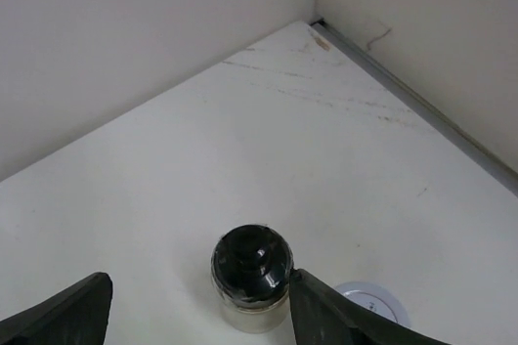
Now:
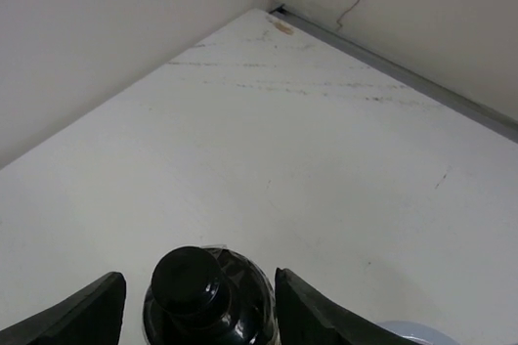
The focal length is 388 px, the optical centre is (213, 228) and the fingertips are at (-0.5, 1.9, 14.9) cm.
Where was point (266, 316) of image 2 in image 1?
[287, 269]
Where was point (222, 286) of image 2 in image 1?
[266, 251]
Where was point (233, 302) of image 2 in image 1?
[269, 260]
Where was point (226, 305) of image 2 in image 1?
[265, 261]
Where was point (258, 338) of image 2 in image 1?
[280, 282]
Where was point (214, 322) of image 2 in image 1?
[255, 269]
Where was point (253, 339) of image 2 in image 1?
[277, 283]
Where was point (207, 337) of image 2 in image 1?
[250, 277]
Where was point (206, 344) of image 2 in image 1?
[249, 281]
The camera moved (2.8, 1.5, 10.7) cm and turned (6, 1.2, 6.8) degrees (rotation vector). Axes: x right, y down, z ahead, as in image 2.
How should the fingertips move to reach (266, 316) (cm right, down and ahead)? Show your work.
Match in image 1: (287, 269)
Lens distortion: small, but the point shifts too little to triangulate reliably
Depth ~ 15.4 cm
Right of the camera = (x - centre x) * depth / focal length = (266 - 213) * 15.4 / 388 = 2.1 cm
Down from the camera = (y - centre y) * depth / focal length = (316 - 228) * 15.4 / 388 = 3.5 cm
From the fingertips = (right, down, depth) - fingertips = (2.1, 3.5, 15.4) - (-0.5, 1.9, 14.9) = (2.6, 1.6, 0.5) cm
Between the fingers? maybe
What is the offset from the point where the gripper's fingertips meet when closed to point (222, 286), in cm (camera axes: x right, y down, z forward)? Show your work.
Match in image 1: (266, 251)
Lens distortion: small
With the camera's turn undone = (266, 251) rotated by (-6, -1.2, -6.8) degrees = (263, 286)
Shift in x = 263 - 222 = 41 px
Pixels from centre = 263 - 213 = 50 px
Depth = (focal length * move right - pixels from centre * move ahead) / shift = (388 * 2.8 - 50 * 10.7) / 41 = (1086.4 - 535) / 41 = 551.4 / 41 = 13.4 cm
Right of the camera = (x - centre x) * depth / focal length = (222 - 213) * 13.4 / 388 = 0.3 cm
Down from the camera = (y - centre y) * depth / focal length = (286 - 228) * 13.4 / 388 = 2.0 cm
From the fingertips = (right, down, depth) - fingertips = (0.3, 2.0, 13.4) - (-0.5, 1.9, 14.9) = (0.8, 0.1, -1.5) cm
Between the fingers? maybe
